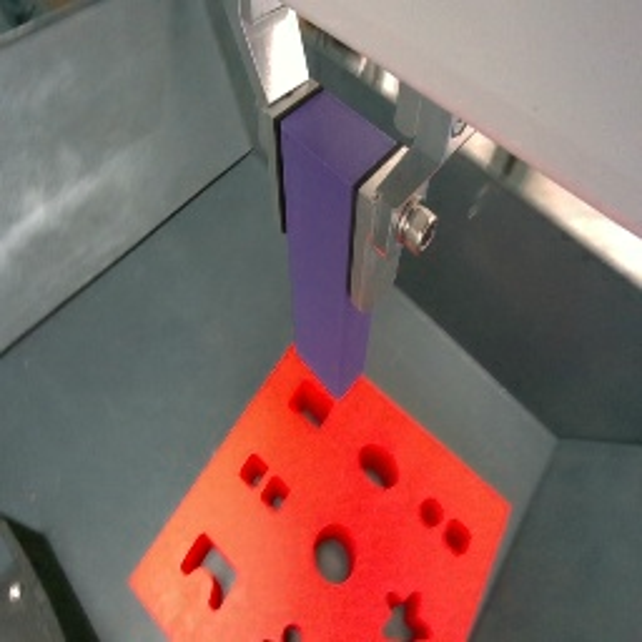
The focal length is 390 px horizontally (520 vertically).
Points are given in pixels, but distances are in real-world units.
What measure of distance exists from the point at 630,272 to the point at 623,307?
2.5 centimetres

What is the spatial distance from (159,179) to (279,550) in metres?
0.39

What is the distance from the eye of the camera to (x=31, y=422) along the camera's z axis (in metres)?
0.41

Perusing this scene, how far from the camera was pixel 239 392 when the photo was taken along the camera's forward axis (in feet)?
1.42

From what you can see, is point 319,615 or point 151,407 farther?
point 151,407

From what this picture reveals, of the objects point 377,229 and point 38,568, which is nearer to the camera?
point 377,229

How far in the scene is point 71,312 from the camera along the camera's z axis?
466mm

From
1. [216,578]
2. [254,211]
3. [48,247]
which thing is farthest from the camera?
[254,211]

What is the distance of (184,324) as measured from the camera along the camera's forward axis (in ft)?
1.52

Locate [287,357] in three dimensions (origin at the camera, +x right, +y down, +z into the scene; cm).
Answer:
(-2.7, 2.8, 39.5)

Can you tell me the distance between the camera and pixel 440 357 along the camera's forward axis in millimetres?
459

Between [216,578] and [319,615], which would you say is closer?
[319,615]

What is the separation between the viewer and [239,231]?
52.7 cm

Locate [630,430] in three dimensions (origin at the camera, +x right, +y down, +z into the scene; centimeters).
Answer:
(29.9, 7.8, 36.6)

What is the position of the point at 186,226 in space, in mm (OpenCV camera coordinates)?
(-171, -95, 527)

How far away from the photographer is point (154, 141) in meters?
0.52

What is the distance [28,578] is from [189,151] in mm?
408

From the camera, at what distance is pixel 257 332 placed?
464 millimetres

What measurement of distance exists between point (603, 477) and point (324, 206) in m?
0.38

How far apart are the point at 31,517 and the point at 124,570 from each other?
4.02 inches

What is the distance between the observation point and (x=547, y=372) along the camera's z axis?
1.312 feet

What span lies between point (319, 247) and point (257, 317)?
33.3 centimetres

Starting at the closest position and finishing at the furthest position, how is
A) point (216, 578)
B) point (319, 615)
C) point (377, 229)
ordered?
1. point (377, 229)
2. point (319, 615)
3. point (216, 578)
